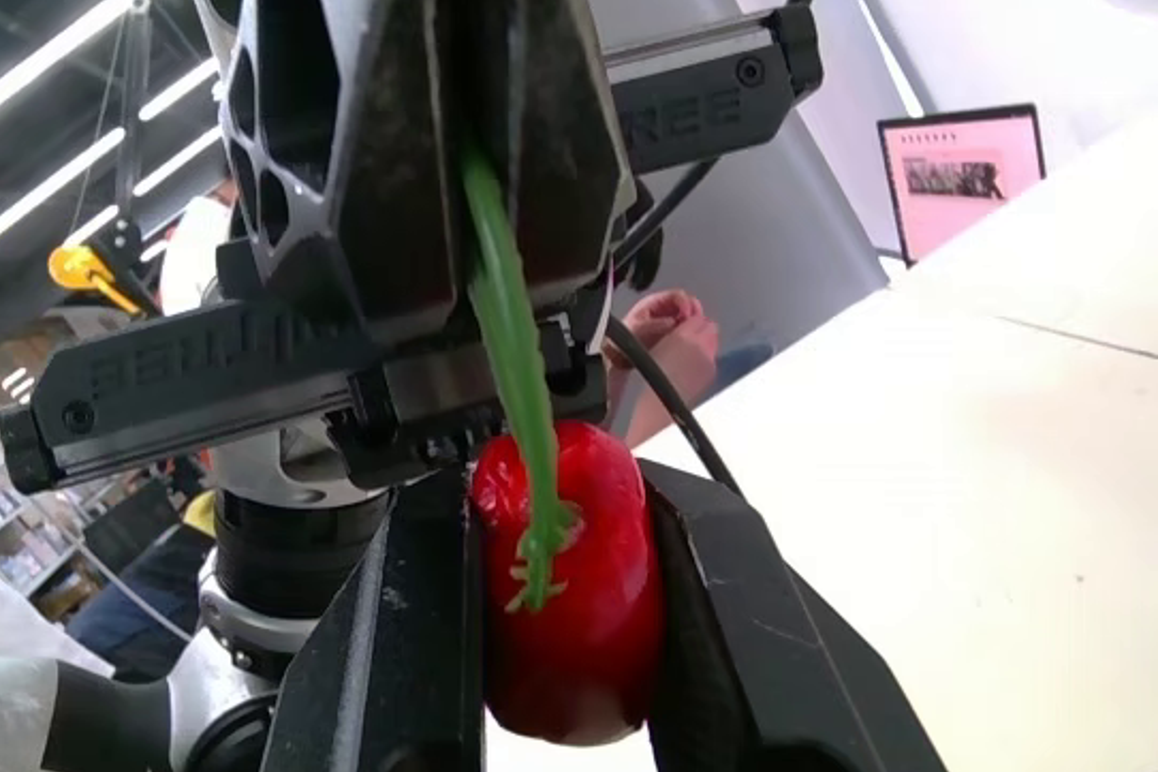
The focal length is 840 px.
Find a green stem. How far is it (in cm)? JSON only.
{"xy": [509, 345], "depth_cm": 6.6}
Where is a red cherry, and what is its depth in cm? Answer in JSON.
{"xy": [573, 589], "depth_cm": 7.1}
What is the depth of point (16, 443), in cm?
10.4
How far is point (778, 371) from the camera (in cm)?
66.6
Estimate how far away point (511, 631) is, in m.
0.072
